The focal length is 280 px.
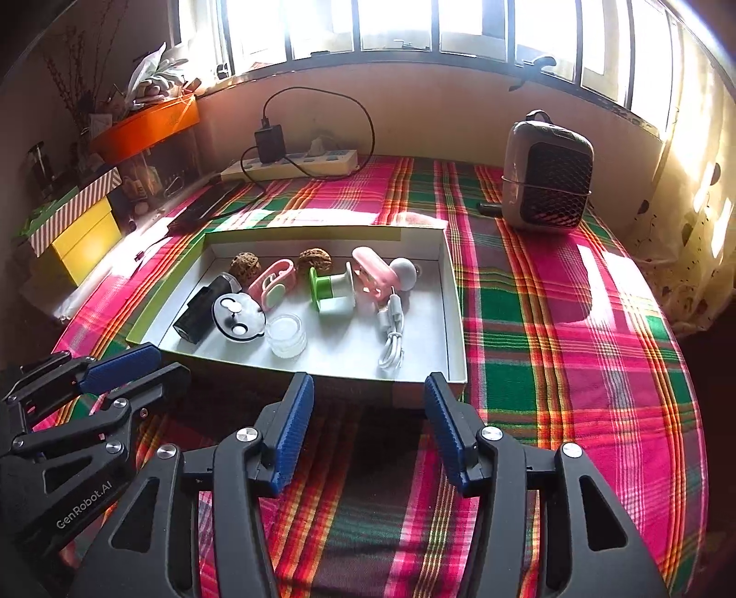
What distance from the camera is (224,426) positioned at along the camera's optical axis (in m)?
0.157

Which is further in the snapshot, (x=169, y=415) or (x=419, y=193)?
(x=419, y=193)

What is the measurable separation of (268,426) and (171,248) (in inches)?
13.72

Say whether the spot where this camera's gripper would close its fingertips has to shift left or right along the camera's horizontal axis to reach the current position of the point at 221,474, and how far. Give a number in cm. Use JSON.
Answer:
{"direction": "left", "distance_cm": 3.9}

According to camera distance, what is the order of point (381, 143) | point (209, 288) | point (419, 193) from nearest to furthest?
point (209, 288) → point (419, 193) → point (381, 143)

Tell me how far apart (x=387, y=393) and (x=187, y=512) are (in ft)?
0.375

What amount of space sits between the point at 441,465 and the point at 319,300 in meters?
0.140

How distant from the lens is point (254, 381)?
0.158 m

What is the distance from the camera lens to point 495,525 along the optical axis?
0.043 metres

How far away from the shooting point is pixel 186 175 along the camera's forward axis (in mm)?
498

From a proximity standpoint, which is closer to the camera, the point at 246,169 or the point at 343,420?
the point at 343,420

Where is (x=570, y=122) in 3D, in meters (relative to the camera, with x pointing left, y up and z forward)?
(-0.384, 0.352, 0.338)

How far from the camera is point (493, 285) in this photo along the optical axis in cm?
23.1

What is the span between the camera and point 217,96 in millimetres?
431

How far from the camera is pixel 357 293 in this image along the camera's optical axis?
9.05 inches

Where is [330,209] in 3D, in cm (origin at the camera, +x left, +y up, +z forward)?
(4.4, 12.3, 33.3)

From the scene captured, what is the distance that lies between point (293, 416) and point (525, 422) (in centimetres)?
14.2

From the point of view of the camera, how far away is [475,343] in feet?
0.632

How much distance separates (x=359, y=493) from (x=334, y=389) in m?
0.061

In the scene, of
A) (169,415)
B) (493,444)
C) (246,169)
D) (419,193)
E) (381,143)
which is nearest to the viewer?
(493,444)

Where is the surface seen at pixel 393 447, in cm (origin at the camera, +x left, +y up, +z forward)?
(-1.6, -7.9, 14.7)

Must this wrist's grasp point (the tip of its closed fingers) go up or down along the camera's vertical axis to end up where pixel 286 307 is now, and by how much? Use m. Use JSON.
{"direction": "up", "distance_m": 0.037}

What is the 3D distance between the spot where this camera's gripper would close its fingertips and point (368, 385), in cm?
1.3

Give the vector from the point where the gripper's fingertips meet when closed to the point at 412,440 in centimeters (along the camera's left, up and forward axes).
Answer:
(-2.6, -3.9, 2.0)

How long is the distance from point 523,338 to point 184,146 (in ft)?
2.306

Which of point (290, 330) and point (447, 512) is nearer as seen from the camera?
point (447, 512)

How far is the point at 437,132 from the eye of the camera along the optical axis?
0.444m
